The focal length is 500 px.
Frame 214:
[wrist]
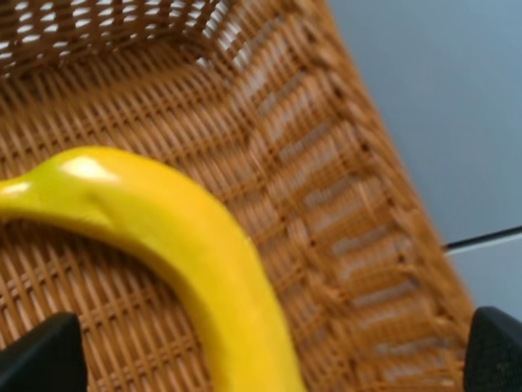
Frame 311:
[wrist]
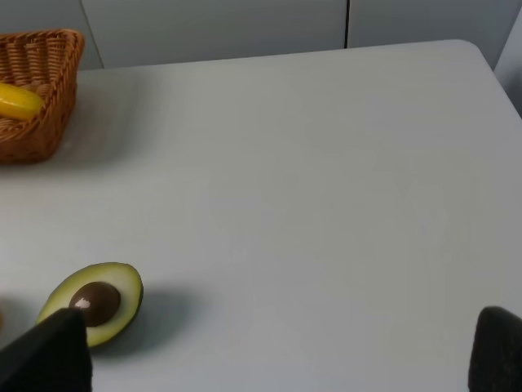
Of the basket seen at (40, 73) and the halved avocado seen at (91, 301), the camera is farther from the basket.
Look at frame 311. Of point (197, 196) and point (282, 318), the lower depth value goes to point (282, 318).
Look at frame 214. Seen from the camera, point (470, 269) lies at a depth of 392 millimeters.
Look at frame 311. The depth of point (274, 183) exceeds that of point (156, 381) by 136 millimeters.
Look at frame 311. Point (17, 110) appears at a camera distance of 553 millimeters.
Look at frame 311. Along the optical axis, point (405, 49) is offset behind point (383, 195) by 189 millimeters.
